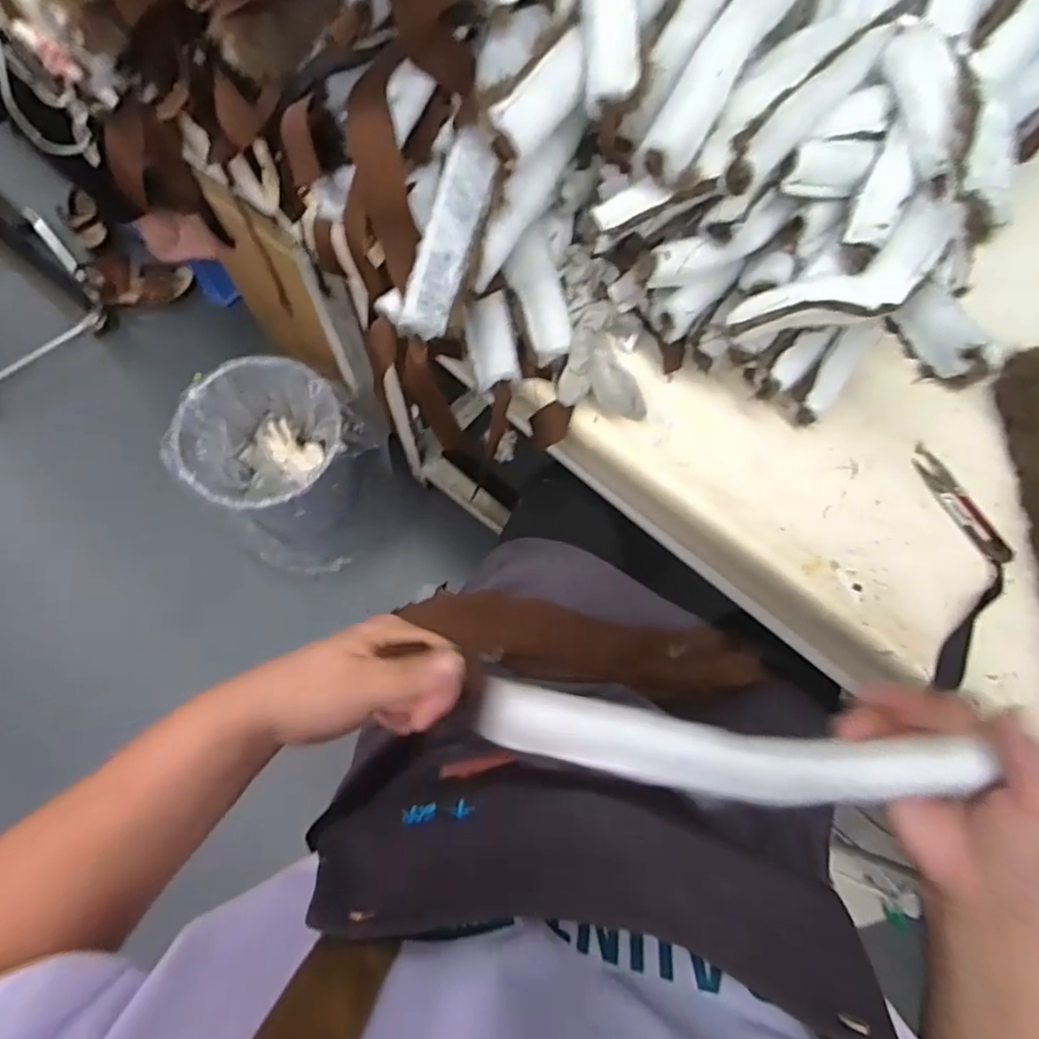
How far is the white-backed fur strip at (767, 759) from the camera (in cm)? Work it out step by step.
Opposite edges: (474, 721), (989, 788)
True size ≈ 29.8 cm
Size in pixels = √((989 - 474)² + (788 - 721)²) = 519 px
Focal length ≈ 620 px
Distance = focal length · true size / size in pixels = 620 · 29.8 / 519 = 35.6 cm
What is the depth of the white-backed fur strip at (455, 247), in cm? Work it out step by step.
Opposite edges: (481, 127), (417, 336)
True size ≈ 14.7 cm
Size in pixels = √((481 - 417)² + (336 - 127)²) = 219 px
Distance = focal length · true size / size in pixels = 620 · 14.7 / 219 = 41.6 cm
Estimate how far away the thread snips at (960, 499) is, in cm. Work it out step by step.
Opposite edges: (914, 449), (1006, 564)
True size ≈ 11.4 cm
Size in pixels = √((1006 - 914)² + (564 - 449)²) = 147 px
Distance = focal length · true size / size in pixels = 620 · 11.4 / 147 = 48.1 cm
